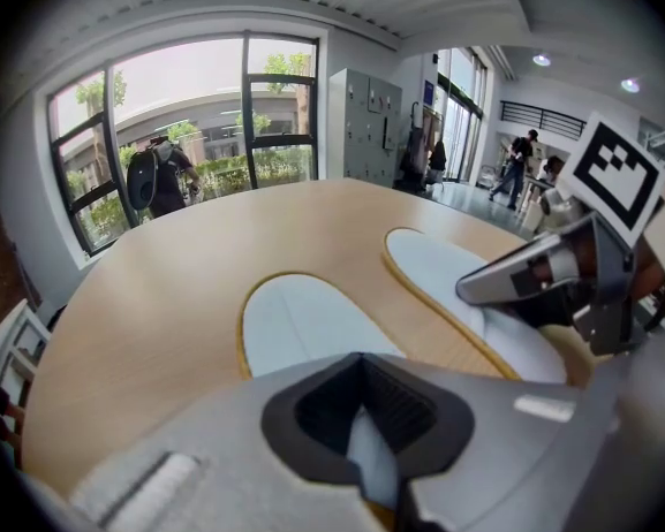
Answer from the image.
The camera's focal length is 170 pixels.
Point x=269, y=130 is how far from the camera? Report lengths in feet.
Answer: Roughly 6 feet
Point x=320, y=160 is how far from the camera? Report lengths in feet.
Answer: Roughly 7 feet
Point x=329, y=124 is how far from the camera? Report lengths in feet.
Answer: Roughly 6 feet
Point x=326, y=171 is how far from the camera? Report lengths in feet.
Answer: Roughly 7 feet
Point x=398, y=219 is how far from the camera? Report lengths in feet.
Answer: Roughly 1 foot
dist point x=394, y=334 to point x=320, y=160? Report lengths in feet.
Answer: Roughly 8 feet
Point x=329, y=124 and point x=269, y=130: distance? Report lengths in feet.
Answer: Roughly 2 feet
